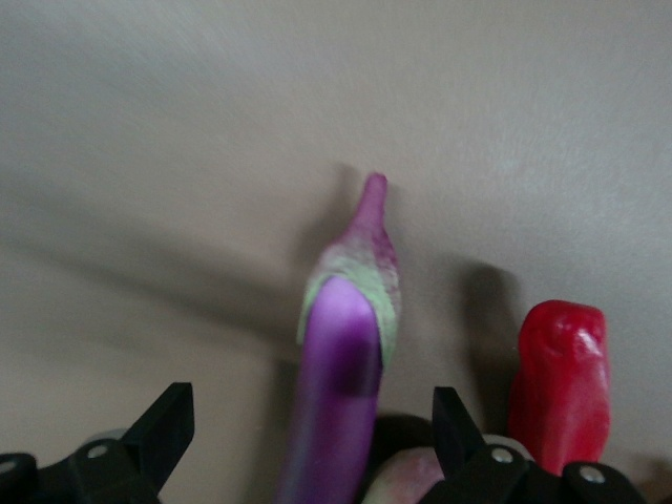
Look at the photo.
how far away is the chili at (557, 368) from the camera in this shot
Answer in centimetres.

15.8 cm.

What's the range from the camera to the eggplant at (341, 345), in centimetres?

14.8 cm.

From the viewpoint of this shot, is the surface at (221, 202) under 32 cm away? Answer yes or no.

Yes.

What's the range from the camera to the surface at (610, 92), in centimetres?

15.9 cm.

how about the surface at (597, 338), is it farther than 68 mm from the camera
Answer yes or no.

Yes.

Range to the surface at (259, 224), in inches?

6.7 in.

